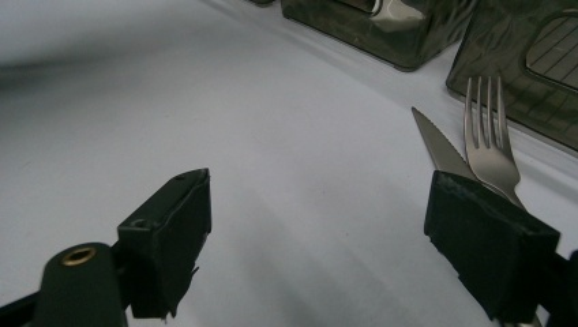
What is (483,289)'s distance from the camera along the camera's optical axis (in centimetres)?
7.1

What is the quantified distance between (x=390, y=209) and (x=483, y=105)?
95 millimetres

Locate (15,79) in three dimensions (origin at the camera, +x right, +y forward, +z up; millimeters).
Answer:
(-235, 254, 72)

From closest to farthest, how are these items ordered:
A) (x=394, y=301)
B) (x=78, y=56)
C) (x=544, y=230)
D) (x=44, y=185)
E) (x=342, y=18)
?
(x=544, y=230) < (x=394, y=301) < (x=44, y=185) < (x=342, y=18) < (x=78, y=56)

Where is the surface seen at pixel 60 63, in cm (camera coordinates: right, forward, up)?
(-20.7, 26.7, 9.1)

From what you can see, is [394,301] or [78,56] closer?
[394,301]

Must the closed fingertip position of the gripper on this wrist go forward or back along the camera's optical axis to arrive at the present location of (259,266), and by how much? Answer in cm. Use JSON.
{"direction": "forward", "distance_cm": 1.9}

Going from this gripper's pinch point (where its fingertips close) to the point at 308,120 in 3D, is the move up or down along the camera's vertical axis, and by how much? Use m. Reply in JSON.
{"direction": "up", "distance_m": 0.034}

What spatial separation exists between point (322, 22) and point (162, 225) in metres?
0.235

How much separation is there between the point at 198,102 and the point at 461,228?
0.598ft

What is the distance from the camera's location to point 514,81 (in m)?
0.158

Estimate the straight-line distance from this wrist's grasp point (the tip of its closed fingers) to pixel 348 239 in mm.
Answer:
41

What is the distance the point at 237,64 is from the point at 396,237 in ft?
0.584

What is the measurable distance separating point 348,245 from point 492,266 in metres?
0.070

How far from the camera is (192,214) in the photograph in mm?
76

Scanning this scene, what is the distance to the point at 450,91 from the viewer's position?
7.71 inches

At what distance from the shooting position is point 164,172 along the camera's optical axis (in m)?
0.172

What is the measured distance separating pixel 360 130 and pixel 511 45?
8.7 cm

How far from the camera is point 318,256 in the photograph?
0.132 m

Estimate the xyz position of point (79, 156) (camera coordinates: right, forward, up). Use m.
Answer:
(-0.132, 0.187, 0.005)

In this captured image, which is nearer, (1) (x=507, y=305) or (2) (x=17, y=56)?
(1) (x=507, y=305)

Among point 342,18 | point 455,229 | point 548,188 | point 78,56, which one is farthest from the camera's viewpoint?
point 78,56

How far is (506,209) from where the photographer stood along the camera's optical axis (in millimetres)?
70

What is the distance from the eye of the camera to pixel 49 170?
18.0cm

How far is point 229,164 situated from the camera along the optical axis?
0.563 feet

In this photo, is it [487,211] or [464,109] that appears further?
[464,109]

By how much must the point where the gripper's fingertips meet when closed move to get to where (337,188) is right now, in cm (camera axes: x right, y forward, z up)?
(1.7, 4.2, -0.7)
